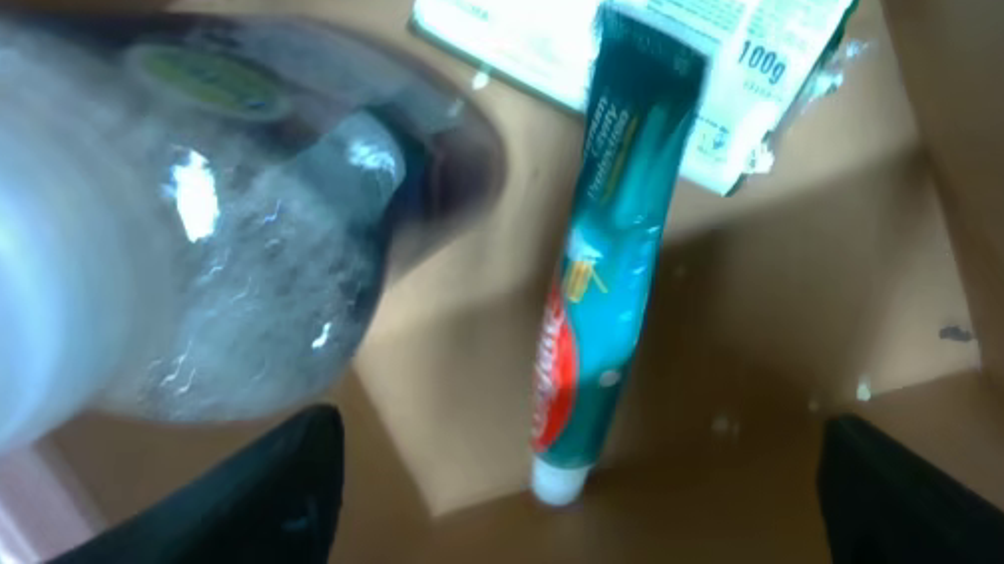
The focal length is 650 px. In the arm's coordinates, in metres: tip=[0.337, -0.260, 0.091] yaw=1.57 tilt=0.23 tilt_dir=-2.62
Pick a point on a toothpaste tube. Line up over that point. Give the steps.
Toothpaste tube: pixel (648, 68)
Spot straight below the gripper: (607, 302)
Offset right in the picture ≈ 0.008 m
Offset up in the picture ≈ 0.051 m
Picture right, in the arm's axes = (cos(yaw), sin(yaw)) = (cos(1.57), sin(1.57)) = (0.001, 1.000)
Picture up, in the arm's axes = (-sin(yaw), cos(yaw)) = (-1.000, 0.001)
Move = offset right × picture right + offset up × picture up = 0.008 × (0.001, 1.000) + 0.051 × (-1.000, 0.001) = (-0.051, 0.008) m
Goal = tip + move = (0.337, -0.260) + (-0.051, 0.008) = (0.286, -0.252) m
Distance to move = √((-0.051)² + 0.008²) = 0.052 m
Lined up already (within 0.02 m)? 0.052 ≥ 0.02, so no
